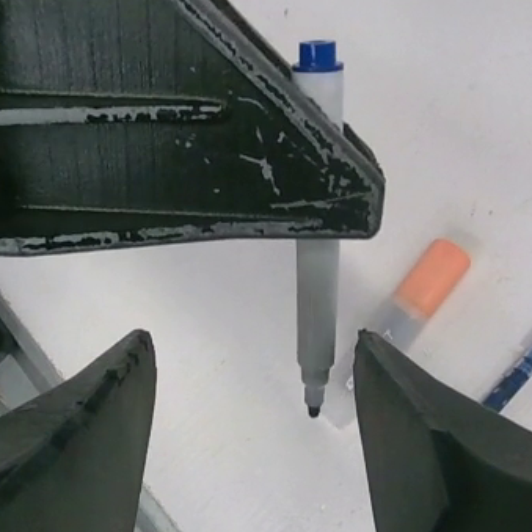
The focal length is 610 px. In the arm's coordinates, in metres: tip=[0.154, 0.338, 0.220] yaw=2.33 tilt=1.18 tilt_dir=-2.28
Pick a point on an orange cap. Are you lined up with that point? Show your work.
Orange cap: at (441, 267)
Where the gripper would land if lowered straight down: (342, 403)
Offset right in the image ≈ 0.057 m
Offset up in the image ≈ 0.069 m
Image right, in the arm's axes = (cos(yaw), sin(yaw)) = (cos(2.33), sin(2.33)) = (-0.688, 0.725)
Image up, in the arm's axes = (-sin(yaw), cos(yaw)) = (-0.725, -0.688)
Move = offset right * image right + offset up * image up = 0.057 * (-0.688, 0.725) + 0.069 * (-0.725, -0.688) = (-0.089, -0.006) m
Target = tip + move = (0.154, 0.338) + (-0.089, -0.006) = (0.065, 0.332) m
Distance to move = sqrt((-0.089)^2 + (-0.006)^2) = 0.089 m
Lined up (within 0.02 m)? 0.089 >= 0.02, so no
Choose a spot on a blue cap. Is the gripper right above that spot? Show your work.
Blue cap: at (316, 57)
Where the gripper would land if lowered straight down: (342, 403)
Offset right in the image ≈ 0.023 m, ignoring height (the point only appears left of the landing spot because of the viewpoint)
Offset up in the image ≈ 0.042 m
Image right, in the arm's axes = (cos(yaw), sin(yaw)) = (cos(2.33), sin(2.33)) = (-0.688, 0.725)
Image up, in the arm's axes = (-sin(yaw), cos(yaw)) = (-0.725, -0.688)
Move = offset right * image right + offset up * image up = 0.023 * (-0.688, 0.725) + 0.042 * (-0.725, -0.688) = (-0.046, -0.012) m
Target = tip + move = (0.154, 0.338) + (-0.046, -0.012) = (0.108, 0.326) m
Distance to move = sqrt((-0.046)^2 + (-0.012)^2) = 0.048 m
Lined up (within 0.02 m)? 0.048 >= 0.02, so no
